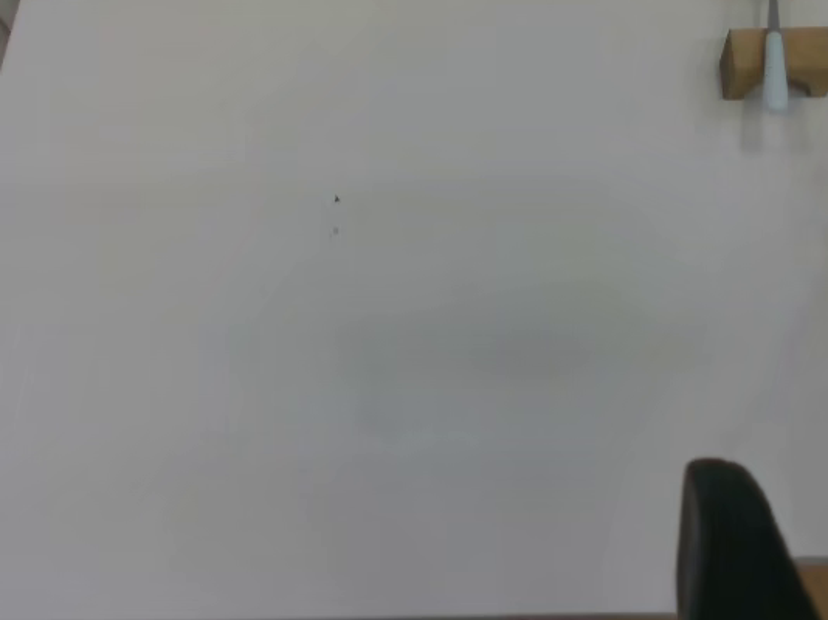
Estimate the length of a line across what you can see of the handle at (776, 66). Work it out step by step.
True span ≈ 4.8 cm
Endpoints: (776, 31), (776, 110)
Span in the image = 110 - 31 = 79 px
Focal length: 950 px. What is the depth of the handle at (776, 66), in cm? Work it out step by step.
Depth = focal length × true span / span in the image = 950 × 4.8 / 79 = 57.7 cm
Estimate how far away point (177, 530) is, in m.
0.478
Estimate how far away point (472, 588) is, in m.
0.463
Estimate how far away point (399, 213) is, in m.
0.552
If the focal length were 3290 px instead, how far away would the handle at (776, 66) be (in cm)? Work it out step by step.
Depth = focal length × true span / span in the image = 3290 × 4.8 / 79 = 199.9 cm
